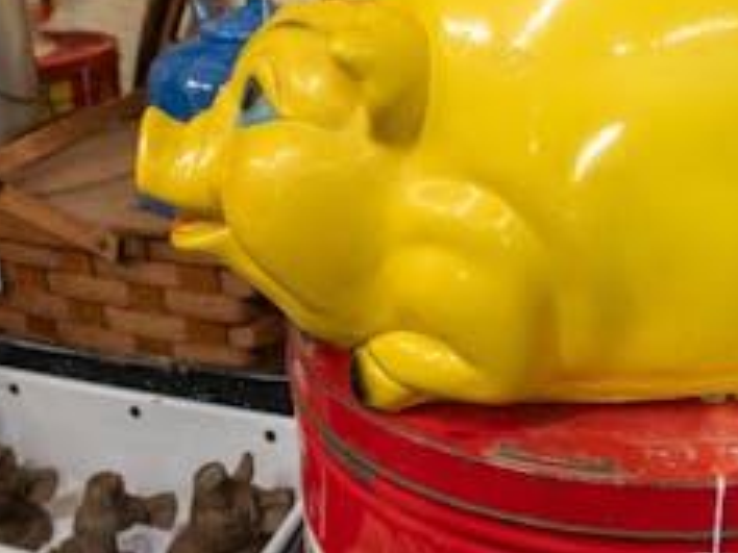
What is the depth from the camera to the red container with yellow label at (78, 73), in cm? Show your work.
Opposite edges: (67, 29), (67, 114)
Real size across the line of sight: about 10.1 cm
Size in pixels = 114 - 29 = 85 px
Focal length: about 1060 px
Distance from the camera = focal length * real size / size in pixels = 1060 * 10.1 / 85 = 126.0 cm
